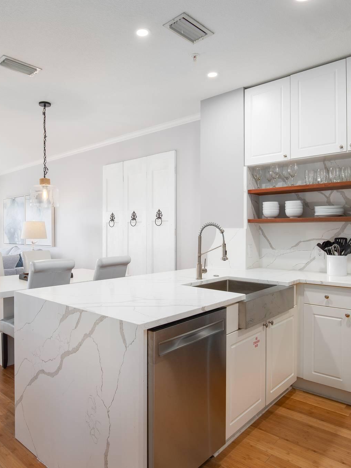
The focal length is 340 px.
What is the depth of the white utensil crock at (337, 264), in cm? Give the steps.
Endpoints: (326, 265), (347, 265)
Actual size ≈ 16.5 cm
Apparent size = 347 - 326 = 21 px
Depth = focal length × actual size / apparent size = 340 × 16.5 / 21 = 267.1 cm
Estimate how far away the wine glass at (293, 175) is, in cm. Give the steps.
Endpoints: (293, 163), (293, 185)
Actual size ≈ 19.7 cm
Apparent size = 185 - 163 = 22 px
Depth = focal length × actual size / apparent size = 340 × 19.7 / 22 = 304.5 cm
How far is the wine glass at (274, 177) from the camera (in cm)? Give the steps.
Endpoints: (276, 165), (272, 186)
Actual size ≈ 20.2 cm
Apparent size = √((276 - 272)² + (186 - 165)²) = 21 px
Depth = focal length × actual size / apparent size = 340 × 20.2 / 21 = 327.0 cm
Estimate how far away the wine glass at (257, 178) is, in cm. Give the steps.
Endpoints: (256, 167), (257, 188)
Actual size ≈ 20.5 cm
Apparent size = √((257 - 256)² + (188 - 167)²) = 21 px
Depth = focal length × actual size / apparent size = 340 × 20.5 / 21 = 331.9 cm
